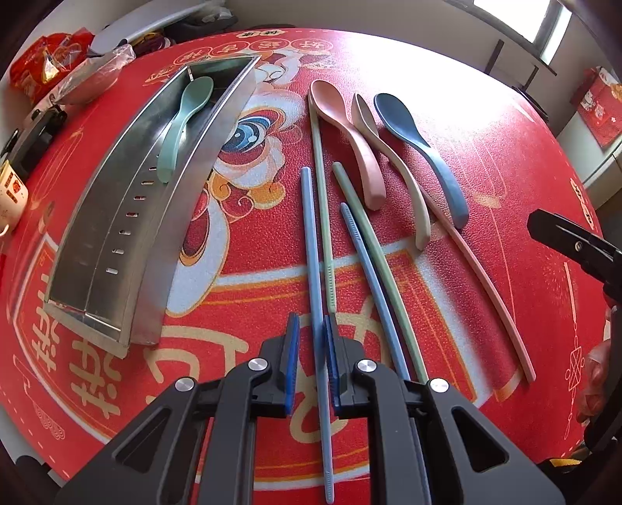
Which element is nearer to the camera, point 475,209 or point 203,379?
point 203,379

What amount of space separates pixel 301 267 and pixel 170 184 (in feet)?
0.298

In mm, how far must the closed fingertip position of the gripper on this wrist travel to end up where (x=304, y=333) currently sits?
8

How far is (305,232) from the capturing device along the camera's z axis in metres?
0.146

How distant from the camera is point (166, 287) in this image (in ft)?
0.413

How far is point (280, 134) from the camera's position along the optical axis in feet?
0.601

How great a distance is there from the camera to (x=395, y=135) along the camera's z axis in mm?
180

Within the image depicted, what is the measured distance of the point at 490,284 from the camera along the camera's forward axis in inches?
5.38

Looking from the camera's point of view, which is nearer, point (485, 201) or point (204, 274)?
point (204, 274)

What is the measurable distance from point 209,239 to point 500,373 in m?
0.225

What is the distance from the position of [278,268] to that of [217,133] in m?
0.115

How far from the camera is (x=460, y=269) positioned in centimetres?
14.5

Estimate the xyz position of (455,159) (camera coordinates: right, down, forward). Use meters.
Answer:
(0.143, -0.096, 0.187)

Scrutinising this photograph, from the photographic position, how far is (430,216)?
15.9cm

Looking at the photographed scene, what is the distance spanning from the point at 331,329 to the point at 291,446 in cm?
7.4

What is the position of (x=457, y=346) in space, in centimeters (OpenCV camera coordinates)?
(9.6, 5.7, 12.5)

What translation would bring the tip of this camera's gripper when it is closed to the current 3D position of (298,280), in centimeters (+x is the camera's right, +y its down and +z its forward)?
(-0.6, -2.2, 0.8)

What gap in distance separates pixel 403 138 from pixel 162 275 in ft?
0.675

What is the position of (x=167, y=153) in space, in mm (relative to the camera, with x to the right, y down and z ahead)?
(-112, -84, 153)

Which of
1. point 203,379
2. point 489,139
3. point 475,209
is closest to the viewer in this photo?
point 203,379

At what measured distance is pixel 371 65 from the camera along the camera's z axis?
25.6 cm

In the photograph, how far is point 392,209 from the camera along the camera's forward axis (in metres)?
0.160

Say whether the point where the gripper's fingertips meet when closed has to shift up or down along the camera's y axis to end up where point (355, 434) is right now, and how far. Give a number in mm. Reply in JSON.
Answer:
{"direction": "down", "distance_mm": 64}

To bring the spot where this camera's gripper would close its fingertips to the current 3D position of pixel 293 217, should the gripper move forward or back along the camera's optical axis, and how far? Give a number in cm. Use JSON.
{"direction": "forward", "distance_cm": 2.3}

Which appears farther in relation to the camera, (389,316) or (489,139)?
(489,139)

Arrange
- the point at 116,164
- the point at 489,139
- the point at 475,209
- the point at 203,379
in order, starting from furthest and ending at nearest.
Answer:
the point at 489,139 > the point at 475,209 > the point at 116,164 > the point at 203,379

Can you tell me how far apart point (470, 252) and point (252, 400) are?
0.539 feet
